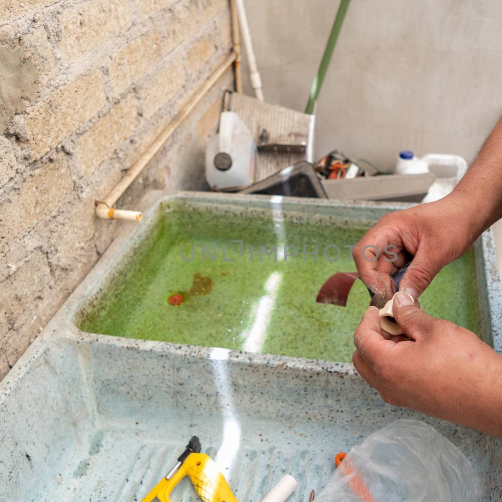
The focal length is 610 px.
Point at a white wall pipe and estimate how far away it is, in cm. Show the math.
Pixel: (152, 151)
Opposite edges: (102, 219), (230, 53)
Apparent size = sqrt((230 - 102)^2 + (219 - 53)^2) = 210 px
True size: about 46.6 cm
Distance from the camera = focal length * true size / apparent size = 610 * 46.6 / 210 = 135.4 cm
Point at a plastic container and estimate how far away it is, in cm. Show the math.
Pixel: (230, 155)
Opposite edges: (228, 191), (234, 112)
Apparent size = sqrt((234 - 228)^2 + (191 - 112)^2) = 79 px
True size: about 21.4 cm
Distance from the camera = focal length * true size / apparent size = 610 * 21.4 / 79 = 165.2 cm
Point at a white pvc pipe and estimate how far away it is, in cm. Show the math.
Pixel: (117, 214)
Opposite edges: (95, 210), (143, 217)
Apparent size = sqrt((143 - 95)^2 + (217 - 210)^2) = 49 px
True size: about 9.5 cm
Distance from the camera = focal length * true size / apparent size = 610 * 9.5 / 49 = 118.3 cm
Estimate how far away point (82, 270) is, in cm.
118.4
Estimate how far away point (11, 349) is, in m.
0.993
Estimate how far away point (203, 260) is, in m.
1.421
